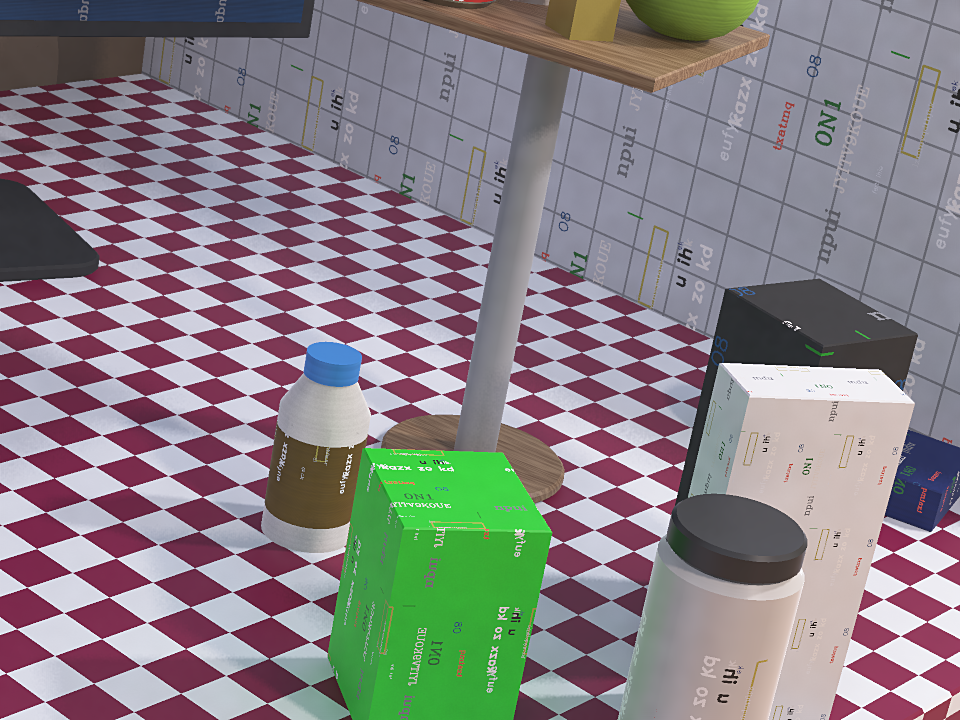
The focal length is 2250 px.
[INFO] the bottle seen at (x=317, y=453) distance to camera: 47.7 in
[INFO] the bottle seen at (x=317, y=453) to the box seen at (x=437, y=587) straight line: 7.6 in
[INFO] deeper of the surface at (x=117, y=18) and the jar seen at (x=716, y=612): The surface at (x=117, y=18)
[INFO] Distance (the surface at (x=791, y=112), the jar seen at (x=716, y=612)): 24.7 in
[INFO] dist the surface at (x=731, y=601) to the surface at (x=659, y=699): 2.5 in
